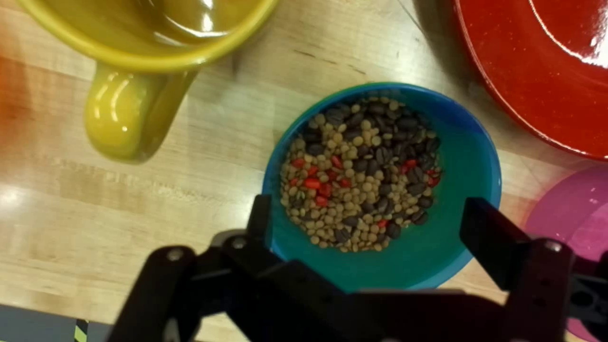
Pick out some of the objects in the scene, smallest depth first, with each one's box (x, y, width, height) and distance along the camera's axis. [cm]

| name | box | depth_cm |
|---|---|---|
| yellow mug | [18, 0, 260, 162] | 10.9 |
| dark coffee bean | [325, 108, 20, 19] | 18.9 |
| dark coffee bean | [346, 111, 18, 17] | 19.1 |
| dark coffee bean | [368, 102, 18, 13] | 19.1 |
| dark coffee bean | [343, 128, 18, 14] | 19.2 |
| dark coffee bean | [397, 117, 21, 13] | 19.5 |
| red plate | [454, 0, 154, 160] | 19.6 |
| dark coffee bean | [305, 143, 20, 13] | 19.6 |
| dark coffee bean | [353, 159, 15, 13] | 20.0 |
| dark coffee bean | [366, 159, 13, 17] | 20.0 |
| dark coffee bean | [379, 184, 13, 12] | 20.8 |
| dark coffee bean | [376, 197, 12, 17] | 21.1 |
| dark coffee bean | [406, 183, 20, 13] | 21.2 |
| dark coffee bean | [342, 216, 17, 11] | 21.2 |
| dark coffee bean | [334, 228, 17, 15] | 21.8 |
| dark coffee bean | [418, 196, 15, 13] | 21.8 |
| dark coffee bean | [411, 209, 17, 16] | 22.0 |
| dark coffee bean | [386, 223, 15, 16] | 22.1 |

